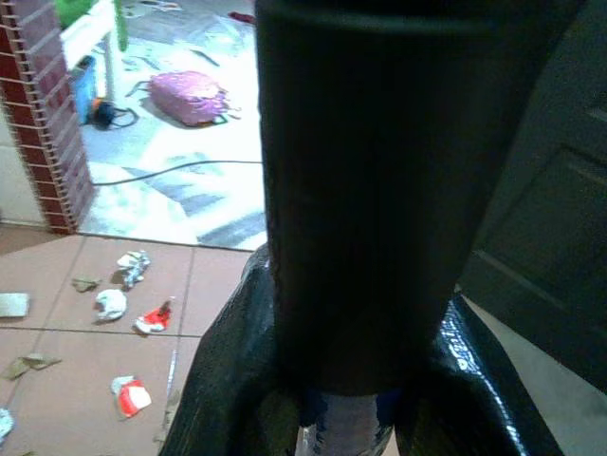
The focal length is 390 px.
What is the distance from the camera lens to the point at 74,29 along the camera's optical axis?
1.00 metres

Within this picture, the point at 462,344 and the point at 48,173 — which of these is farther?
the point at 48,173

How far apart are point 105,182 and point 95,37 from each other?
1.384 feet

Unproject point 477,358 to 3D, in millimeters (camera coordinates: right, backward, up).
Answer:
(27, -59, -21)

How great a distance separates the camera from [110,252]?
3.326ft

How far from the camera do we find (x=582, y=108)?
78.9 cm

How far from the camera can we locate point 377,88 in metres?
0.05

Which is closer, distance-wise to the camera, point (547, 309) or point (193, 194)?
point (547, 309)

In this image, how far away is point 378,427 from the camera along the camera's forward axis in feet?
0.23

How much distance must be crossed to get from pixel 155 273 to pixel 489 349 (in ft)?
3.38

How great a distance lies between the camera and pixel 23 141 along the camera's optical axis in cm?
82.4

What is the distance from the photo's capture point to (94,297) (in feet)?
3.00

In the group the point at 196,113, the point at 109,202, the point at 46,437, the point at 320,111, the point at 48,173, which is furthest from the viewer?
the point at 196,113

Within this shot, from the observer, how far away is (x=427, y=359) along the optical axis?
60mm

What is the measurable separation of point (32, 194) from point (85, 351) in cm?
40.6

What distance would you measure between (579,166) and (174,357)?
0.98m

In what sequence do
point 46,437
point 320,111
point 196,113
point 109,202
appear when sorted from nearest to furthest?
point 320,111, point 46,437, point 109,202, point 196,113

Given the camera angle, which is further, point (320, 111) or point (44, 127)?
point (44, 127)

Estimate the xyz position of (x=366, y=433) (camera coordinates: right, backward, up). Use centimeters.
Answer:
(1.2, -7.1, -3.9)

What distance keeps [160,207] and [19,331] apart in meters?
0.47

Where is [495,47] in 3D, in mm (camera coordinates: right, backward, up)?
(23, -45, 21)

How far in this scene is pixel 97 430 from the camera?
739mm

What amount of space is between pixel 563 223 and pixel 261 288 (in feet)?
3.38
